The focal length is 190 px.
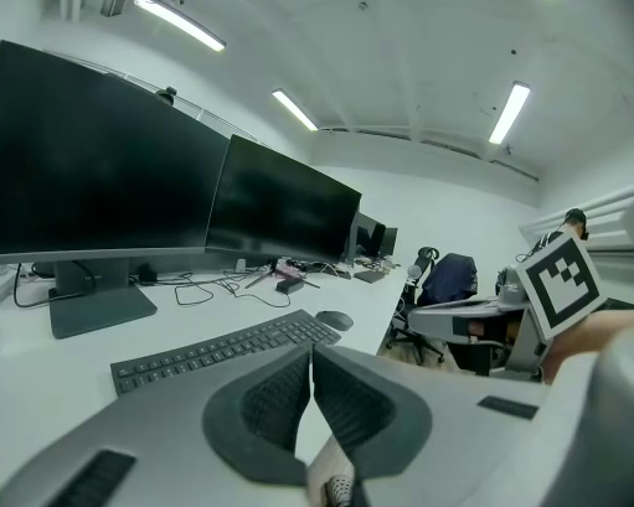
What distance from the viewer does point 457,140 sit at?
3.054 metres

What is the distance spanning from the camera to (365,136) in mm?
3910

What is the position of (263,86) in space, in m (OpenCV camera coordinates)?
(-0.943, -3.092, 2.684)

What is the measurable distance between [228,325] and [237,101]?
3.590m

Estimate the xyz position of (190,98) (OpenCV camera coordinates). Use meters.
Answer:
(-1.750, -2.201, 1.856)

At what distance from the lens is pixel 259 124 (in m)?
3.003

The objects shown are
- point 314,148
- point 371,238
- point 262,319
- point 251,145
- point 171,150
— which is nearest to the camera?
point 171,150

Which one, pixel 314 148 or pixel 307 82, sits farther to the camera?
pixel 314 148

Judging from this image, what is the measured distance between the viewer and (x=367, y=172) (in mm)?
3889

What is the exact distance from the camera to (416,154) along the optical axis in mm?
3495

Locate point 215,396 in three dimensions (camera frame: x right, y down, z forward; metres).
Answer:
(-0.035, 0.051, 0.051)

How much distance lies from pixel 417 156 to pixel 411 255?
6.945 feet

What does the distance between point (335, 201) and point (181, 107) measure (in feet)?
9.294

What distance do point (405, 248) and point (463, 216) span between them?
1.350 m

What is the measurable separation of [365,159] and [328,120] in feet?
4.218

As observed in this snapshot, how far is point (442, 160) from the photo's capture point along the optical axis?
10.816 feet

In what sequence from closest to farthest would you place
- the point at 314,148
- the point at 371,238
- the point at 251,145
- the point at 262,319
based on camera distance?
1. the point at 262,319
2. the point at 251,145
3. the point at 371,238
4. the point at 314,148

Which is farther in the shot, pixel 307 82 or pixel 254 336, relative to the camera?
pixel 307 82

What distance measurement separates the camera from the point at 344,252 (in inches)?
36.70

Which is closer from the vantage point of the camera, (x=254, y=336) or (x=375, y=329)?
(x=254, y=336)

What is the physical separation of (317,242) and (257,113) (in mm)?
3419

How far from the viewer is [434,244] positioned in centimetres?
337.5

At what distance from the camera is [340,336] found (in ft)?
1.424
